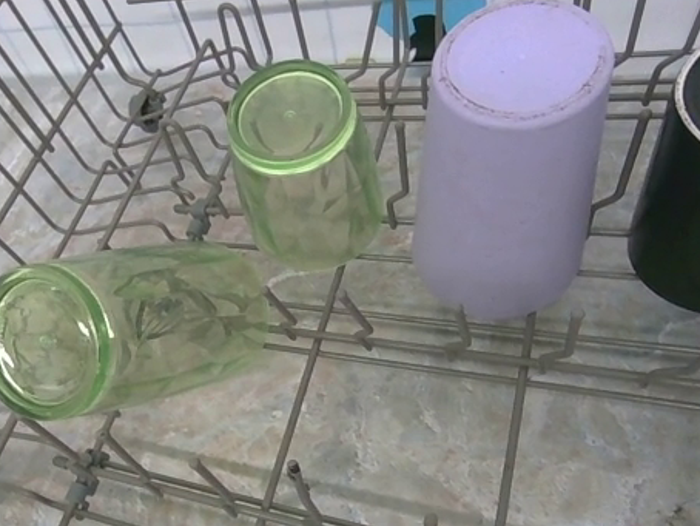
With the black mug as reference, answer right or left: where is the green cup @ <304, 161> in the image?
Left
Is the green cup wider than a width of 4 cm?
Yes
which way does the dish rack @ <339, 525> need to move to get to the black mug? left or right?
Right
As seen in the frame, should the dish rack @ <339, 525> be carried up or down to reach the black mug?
Up
